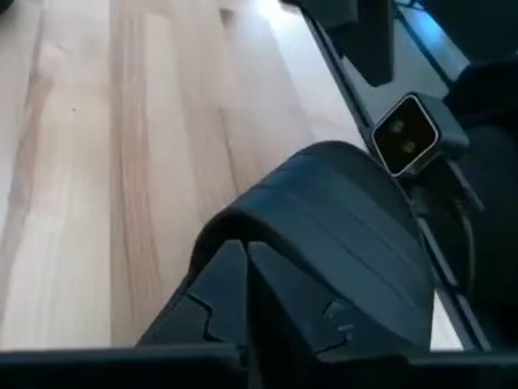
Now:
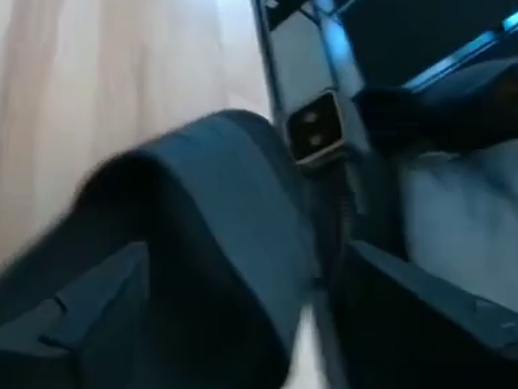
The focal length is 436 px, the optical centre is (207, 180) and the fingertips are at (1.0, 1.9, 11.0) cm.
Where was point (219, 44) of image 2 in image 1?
[292, 88]
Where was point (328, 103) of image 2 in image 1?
[412, 108]
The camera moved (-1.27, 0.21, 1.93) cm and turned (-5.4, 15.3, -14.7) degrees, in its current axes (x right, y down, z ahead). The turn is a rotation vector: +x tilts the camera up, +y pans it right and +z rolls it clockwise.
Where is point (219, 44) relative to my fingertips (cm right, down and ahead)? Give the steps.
Match in image 1: (292, 88)
Lens distortion: small
Without the rotation = (292, 88) rotated by (5.4, -15.3, 14.7) degrees = (202, 57)
Disparity in x = 202 - 219 = -17 px
Pixels from centre = 202 - 207 = -5 px
Depth = (focal length * move right - pixels from centre * move ahead) / disparity = (436 * (-1.27) - (-5) * 1.93) / (-17) = (-553.72 - (-9.65)) / (-17) = -544.07 / (-17) = 32.0 cm
Right of the camera = (x - centre x) * depth / focal length = (219 - 207) * 32.0 / 436 = 0.9 cm
Down from the camera = (y - centre y) * depth / focal length = (44 - 180) * 32.0 / 436 = -10.0 cm
Offset = (right, down, depth) - fingertips = (0.9, -10.0, 32.0) - (1.0, 1.9, 11.0) = (-0.1, -11.9, 21.0) cm
Between the fingers? no
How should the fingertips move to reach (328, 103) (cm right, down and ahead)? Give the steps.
Match in image 1: (412, 108)
Lens distortion: small
Without the rotation = (412, 108) rotated by (5.4, -15.3, 14.7) degrees = (301, 110)
Disparity in x = 301 - 328 = -27 px
Pixels from centre = 301 - 207 = 94 px
Depth = (focal length * move right - pixels from centre * move ahead) / disparity = (436 * (-1.27) - 94 * 1.93) / (-27) = (-553.72 - 181.42) / (-27) = -735.14 / (-27) = 27.2 cm
Right of the camera = (x - centre x) * depth / focal length = (328 - 207) * 27.2 / 436 = 7.5 cm
Down from the camera = (y - centre y) * depth / focal length = (103 - 180) * 27.2 / 436 = -4.8 cm
Offset = (right, down, depth) - fingertips = (7.5, -4.8, 27.2) - (1.0, 1.9, 11.0) = (6.5, -6.7, 16.2) cm
Between the fingers? no
